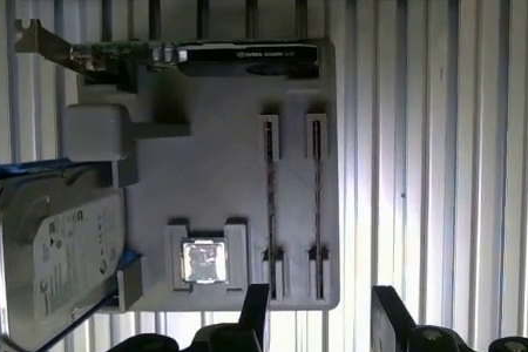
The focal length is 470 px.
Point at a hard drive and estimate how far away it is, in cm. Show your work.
Pixel: (42, 229)
Edge pixels: (41, 169), (43, 346)
Size in pixels = √((43 − 41)² + (346 − 169)²) = 177 px
True size ≈ 10.1 cm
Depth = focal length × true size ÷ size in pixels = 470 × 10.1 ÷ 177 = 26.8 cm
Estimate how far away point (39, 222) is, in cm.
26.1
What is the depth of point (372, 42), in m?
0.364
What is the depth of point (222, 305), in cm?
37.5
